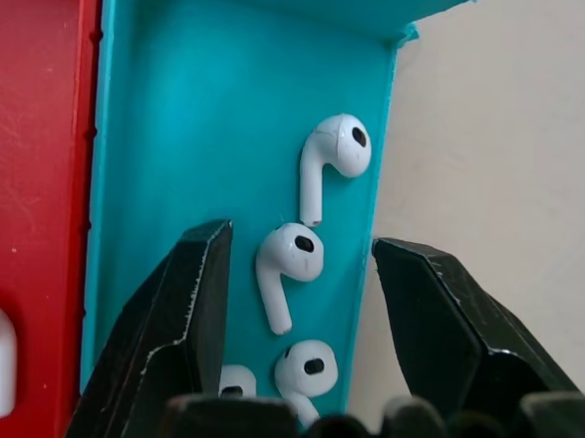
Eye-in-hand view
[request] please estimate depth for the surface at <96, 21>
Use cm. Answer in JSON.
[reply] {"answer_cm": 8.0}
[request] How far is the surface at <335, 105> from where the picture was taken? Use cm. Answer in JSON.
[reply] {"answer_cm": 10.7}
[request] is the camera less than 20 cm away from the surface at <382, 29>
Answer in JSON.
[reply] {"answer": true}
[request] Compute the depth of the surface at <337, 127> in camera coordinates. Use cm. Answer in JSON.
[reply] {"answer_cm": 10.1}
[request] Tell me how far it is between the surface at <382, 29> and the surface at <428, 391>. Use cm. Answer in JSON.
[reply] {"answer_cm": 8.7}
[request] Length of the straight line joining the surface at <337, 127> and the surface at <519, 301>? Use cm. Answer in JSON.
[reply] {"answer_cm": 9.3}
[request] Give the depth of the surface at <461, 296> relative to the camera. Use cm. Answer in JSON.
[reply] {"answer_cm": 7.0}
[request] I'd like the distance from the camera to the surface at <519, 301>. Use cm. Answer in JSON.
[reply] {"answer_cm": 13.9}
